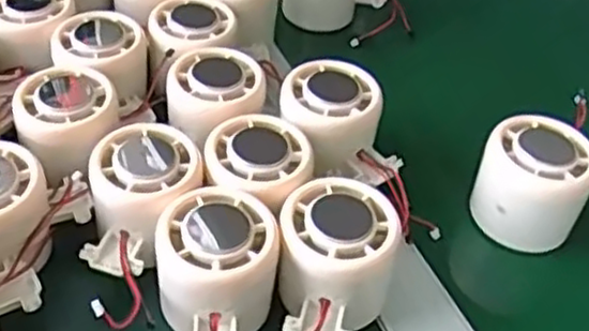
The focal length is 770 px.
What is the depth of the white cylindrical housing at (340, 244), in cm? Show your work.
Opposite edges: (345, 178), (345, 328)
Physical size ≈ 7.2 cm
Size in pixels = 328 − 178 = 150 px
Depth = focal length × physical size ÷ size in pixels = 770 × 7.2 ÷ 150 = 37.0 cm
